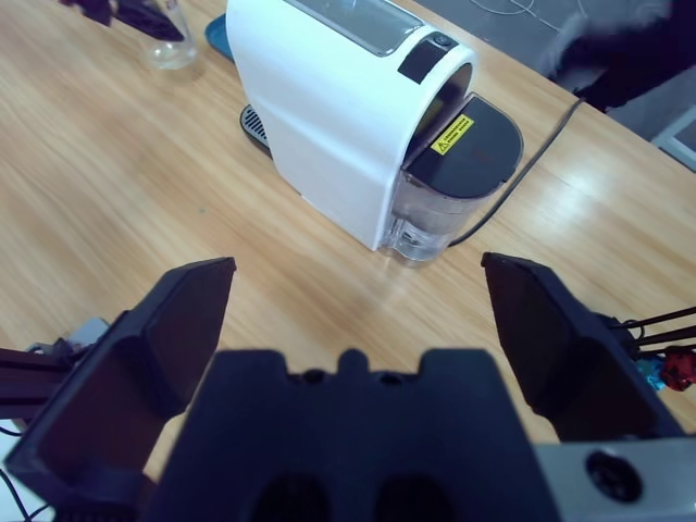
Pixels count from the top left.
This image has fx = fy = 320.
Point (41, 178) — depth?
42.4 centimeters from the camera.
Which would the camera see as farther away: point (189, 165) or point (438, 328)?
That would be point (189, 165).
Estimate how far point (672, 306) lies from point (281, 282) in the physical scene.
roughly 49.3 centimeters
